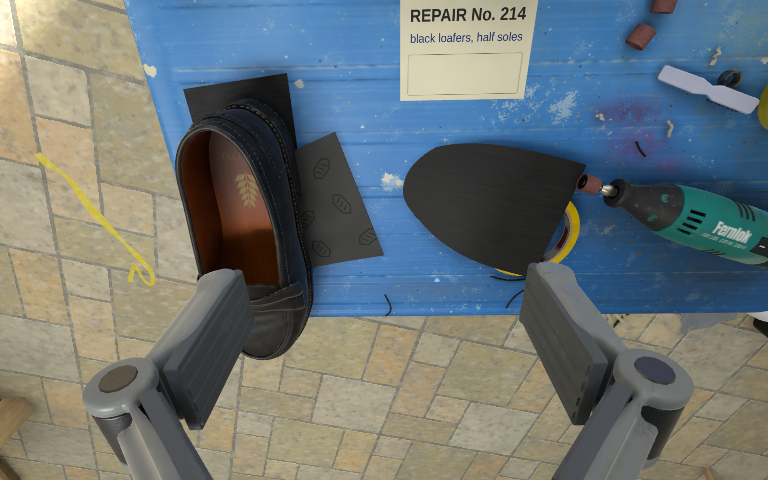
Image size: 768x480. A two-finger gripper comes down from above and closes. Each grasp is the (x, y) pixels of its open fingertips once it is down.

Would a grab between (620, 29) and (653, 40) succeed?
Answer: Yes

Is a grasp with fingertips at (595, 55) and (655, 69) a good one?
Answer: No

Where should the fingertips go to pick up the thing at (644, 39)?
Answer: [[618, 24], [655, 49]]

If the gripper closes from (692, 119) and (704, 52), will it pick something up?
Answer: Yes

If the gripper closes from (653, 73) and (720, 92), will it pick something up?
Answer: No

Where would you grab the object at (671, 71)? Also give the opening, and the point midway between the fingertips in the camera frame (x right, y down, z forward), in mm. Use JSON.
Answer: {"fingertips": [[685, 109], [716, 65]], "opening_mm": 34, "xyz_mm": [250, -120, 301]}

